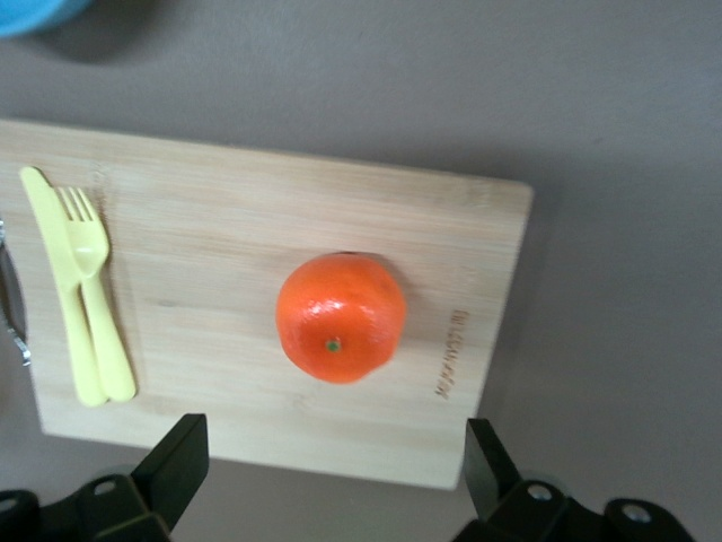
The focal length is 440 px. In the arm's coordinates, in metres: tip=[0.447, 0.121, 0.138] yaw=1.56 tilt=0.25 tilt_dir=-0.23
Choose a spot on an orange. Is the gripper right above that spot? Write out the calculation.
Orange: at (342, 305)
Spot straight below the gripper: (353, 345)
Offset right in the image ≈ -0.005 m
Offset up in the image ≈ 0.023 m
Image right, in the arm's axes = (cos(yaw), sin(yaw)) = (cos(1.56), sin(1.56)) = (0.011, 1.000)
Image up, in the arm's axes = (-sin(yaw), cos(yaw)) = (-1.000, 0.011)
Move = offset right × image right + offset up × image up = -0.005 × (0.011, 1.000) + 0.023 × (-1.000, 0.011) = (-0.023, -0.005) m
New position = tip + move = (0.447, 0.121) + (-0.023, -0.005) = (0.424, 0.116) m
Distance to move = √((-0.023)² + (-0.005)²) = 0.024 m
Lined up (within 0.02 m)? 0.024 ≥ 0.02, so no
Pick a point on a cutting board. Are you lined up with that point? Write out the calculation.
Cutting board: at (211, 225)
Spot straight below the gripper: (353, 345)
Offset right in the image ≈ -0.091 m
Offset up in the image ≈ 0.055 m
Image right, in the arm's axes = (cos(yaw), sin(yaw)) = (cos(1.56), sin(1.56)) = (0.011, 1.000)
Image up, in the arm's axes = (-sin(yaw), cos(yaw)) = (-1.000, 0.011)
Move = offset right × image right + offset up × image up = -0.091 × (0.011, 1.000) + 0.055 × (-1.000, 0.011) = (-0.056, -0.090) m
New position = tip + move = (0.447, 0.121) + (-0.056, -0.090) = (0.391, 0.031) m
Distance to move = √((-0.056)² + (-0.090)²) = 0.106 m
Lined up (within 0.02 m)? 0.106 ≥ 0.02, so no
